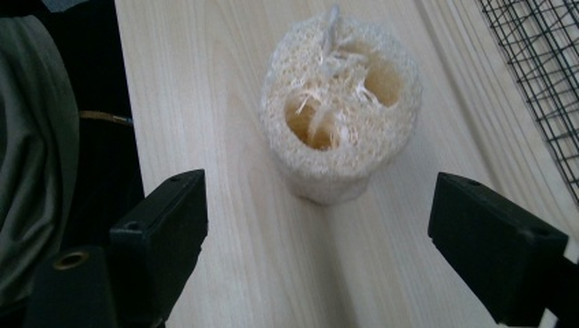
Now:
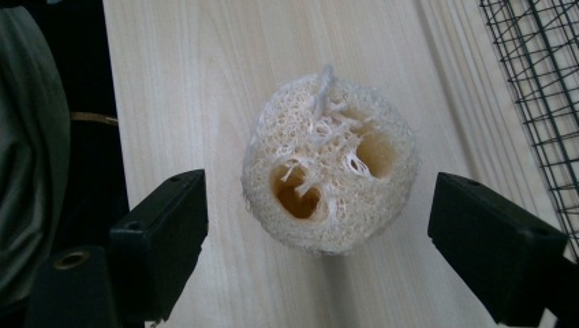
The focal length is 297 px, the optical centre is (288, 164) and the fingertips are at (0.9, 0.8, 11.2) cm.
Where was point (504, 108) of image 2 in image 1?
[498, 71]
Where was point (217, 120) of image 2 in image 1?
[226, 97]
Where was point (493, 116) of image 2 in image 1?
[488, 79]
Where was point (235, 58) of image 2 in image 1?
[240, 38]
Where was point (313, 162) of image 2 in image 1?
[325, 92]
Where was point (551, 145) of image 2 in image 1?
[549, 109]
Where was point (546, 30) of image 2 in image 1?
[539, 13]
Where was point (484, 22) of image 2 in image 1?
[479, 10]
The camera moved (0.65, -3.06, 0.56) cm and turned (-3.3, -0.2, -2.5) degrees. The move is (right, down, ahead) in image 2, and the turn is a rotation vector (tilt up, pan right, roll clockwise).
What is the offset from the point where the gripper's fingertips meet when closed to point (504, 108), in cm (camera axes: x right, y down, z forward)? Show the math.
Same point in image 1: (498, 71)
Lens distortion: small
With the camera's turn undone = (498, 71) rotated by (3.3, 0.2, 2.5) degrees = (508, 61)
Shift in y = 61 - 108 = -47 px
Pixels from centre = 61 - 164 = -103 px
Depth = (focal length × move down - pixels from centre × move ahead) / shift = (297 × (-3.06) - (-103) × 0.56) / (-47) = (-908.82 - (-57.68)) / (-47) = -851.14 / (-47) = 18.1 cm
Right of the camera ≈ 13.3 cm
Down from the camera ≈ -3.5 cm
From the fingertips = (right, down, depth) - fingertips = (13.3, -3.5, 18.1) - (0.9, 0.8, 11.2) = (12.4, -4.3, 6.9) cm
Is that point where the fingertips would close? no
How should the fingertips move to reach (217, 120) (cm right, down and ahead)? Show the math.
Same point in image 1: (226, 97)
Lens distortion: small
With the camera's turn undone = (226, 97) rotated by (3.3, 0.2, 2.5) degrees = (230, 76)
Shift in y = 76 - 120 = -44 px
Pixels from centre = 76 - 164 = -88 px
Depth = (focal length × move down - pixels from centre × move ahead) / shift = (297 × (-3.06) - (-88) × 0.56) / (-44) = (-908.82 - (-49.28)) / (-44) = -859.54 / (-44) = 19.5 cm
Right of the camera = (x - centre x) × depth / focal length = (217 - 288) × 19.5 / 297 = -4.7 cm
Down from the camera = (y - centre y) × depth / focal length = (120 - 164) × 19.5 / 297 = -2.9 cm
From the fingertips = (right, down, depth) - fingertips = (-4.7, -2.9, 19.5) - (0.9, 0.8, 11.2) = (-5.6, -3.7, 8.3) cm
Is that point where the fingertips would close? no
